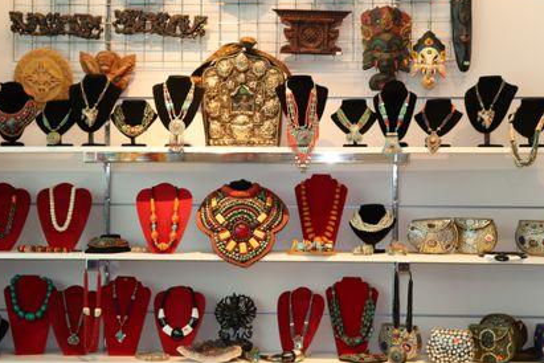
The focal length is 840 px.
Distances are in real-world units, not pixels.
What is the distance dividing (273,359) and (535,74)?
5.19ft

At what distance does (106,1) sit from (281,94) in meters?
0.90

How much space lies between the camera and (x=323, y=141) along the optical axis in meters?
3.57

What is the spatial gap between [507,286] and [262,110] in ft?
4.09

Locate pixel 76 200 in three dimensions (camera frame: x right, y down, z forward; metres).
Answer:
(-0.81, 0.08, 3.47)

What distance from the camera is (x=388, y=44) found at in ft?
11.3

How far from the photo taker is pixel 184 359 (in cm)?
335

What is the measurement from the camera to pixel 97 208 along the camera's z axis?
3.60 m

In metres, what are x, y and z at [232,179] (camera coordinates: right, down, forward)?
(-0.17, -0.01, 3.59)

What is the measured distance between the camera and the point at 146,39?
3.60 meters

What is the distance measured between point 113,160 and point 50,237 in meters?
0.41

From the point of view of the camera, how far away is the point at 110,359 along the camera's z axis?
11.0 ft

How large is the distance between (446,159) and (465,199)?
7.2 inches

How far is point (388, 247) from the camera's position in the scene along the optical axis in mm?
3382

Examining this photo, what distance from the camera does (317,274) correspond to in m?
3.56

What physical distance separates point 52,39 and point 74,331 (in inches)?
49.1

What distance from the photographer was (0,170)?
3.60 m

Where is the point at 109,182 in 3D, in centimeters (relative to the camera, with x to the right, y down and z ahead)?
(-69, 0, 356)
